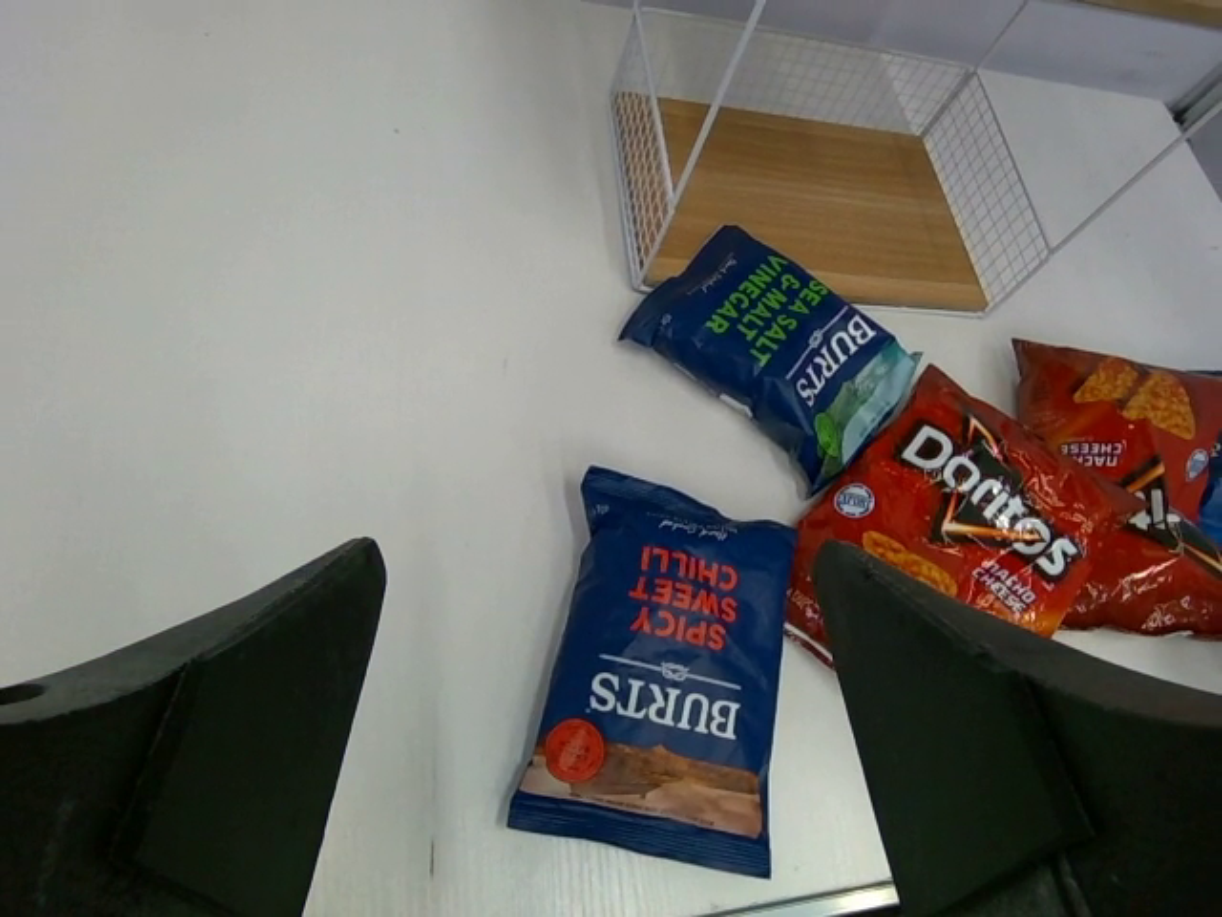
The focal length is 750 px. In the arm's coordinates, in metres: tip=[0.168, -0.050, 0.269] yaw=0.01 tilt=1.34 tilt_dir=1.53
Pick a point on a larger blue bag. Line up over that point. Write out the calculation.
Larger blue bag: at (652, 753)
Where the gripper would land: (486, 727)
Gap right in the image ≈ 0.080 m
Gap up in the image ≈ -0.012 m
Image right, in the arm's axes = (cos(yaw), sin(yaw)) = (cos(0.01), sin(0.01)) = (1.000, 0.010)
Image up, in the arm's axes = (-sin(yaw), cos(yaw)) = (-0.010, 1.000)
Move = gap right · image right + gap up · image up = 0.080 · (1.000, 0.010) + (-0.012) · (-0.010, 1.000) = (0.080, -0.011) m
Target = tip + move = (0.168, -0.050) + (0.080, -0.011) = (0.248, -0.061) m
Distance to move = √(0.080² + (-0.011)²) = 0.081 m
Lined up before the move (within 0.02 m)? 0.081 ≥ 0.02, so no
